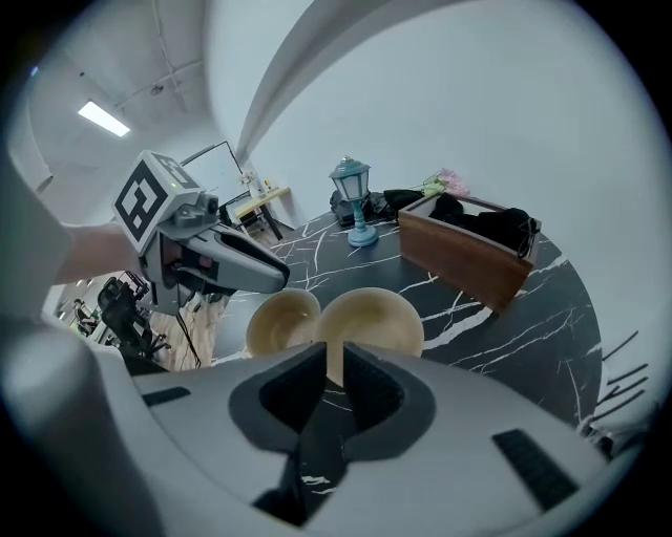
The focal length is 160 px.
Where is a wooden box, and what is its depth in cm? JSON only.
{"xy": [473, 263], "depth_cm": 16.9}
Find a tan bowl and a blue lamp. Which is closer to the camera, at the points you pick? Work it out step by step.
Tan bowl: pixel (372, 316), depth ~ 20.3 cm
Blue lamp: pixel (351, 174), depth ~ 26.3 cm
Compare the depths: 20.3 < 26.3
Closer to the camera: tan bowl
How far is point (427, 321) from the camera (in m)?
0.194
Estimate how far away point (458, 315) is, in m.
0.184
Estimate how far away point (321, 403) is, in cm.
15.4
